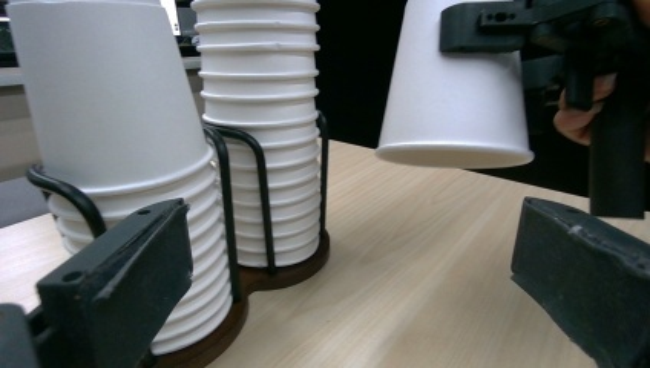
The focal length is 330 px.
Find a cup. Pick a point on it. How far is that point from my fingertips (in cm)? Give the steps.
Where the fingertips would meet: pixel (353, 206), depth: about 11.4 cm
Cup: pixel (454, 118), depth: about 16.7 cm
Forward = object depth - fingertip depth = 16.7 - 11.4 = 5.3 cm
Right of the fingertips: about 5.5 cm
Down from the fingertips: about -4.0 cm
Total distance = sqrt(forward^2 + right^2 + down^2) = sqrt(5.3^2 + 5.5^2 + (-4.0)^2) = 8.6 cm
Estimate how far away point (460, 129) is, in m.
0.165
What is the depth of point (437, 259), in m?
0.297
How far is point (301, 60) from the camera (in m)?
0.223
